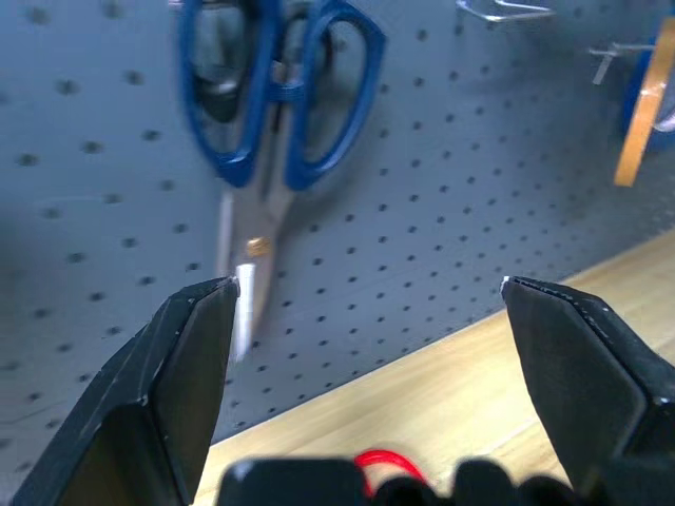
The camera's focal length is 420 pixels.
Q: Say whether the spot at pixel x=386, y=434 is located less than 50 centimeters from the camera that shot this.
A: yes
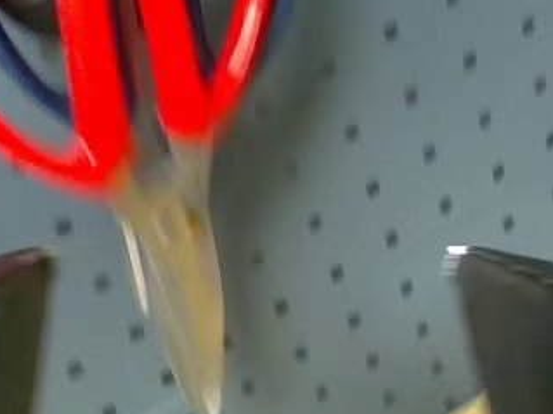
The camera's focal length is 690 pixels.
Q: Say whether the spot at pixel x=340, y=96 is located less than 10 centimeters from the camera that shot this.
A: no
